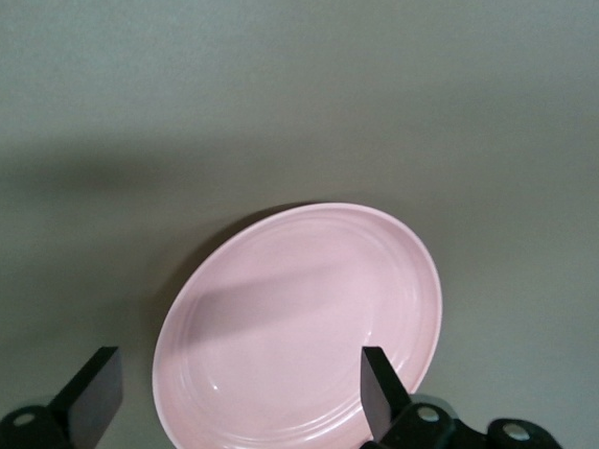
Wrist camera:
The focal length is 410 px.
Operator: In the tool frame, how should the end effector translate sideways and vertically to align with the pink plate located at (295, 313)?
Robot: 2.8 cm to the right / 2.0 cm down
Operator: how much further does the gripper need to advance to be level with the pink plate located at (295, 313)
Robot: approx. 10.3 cm
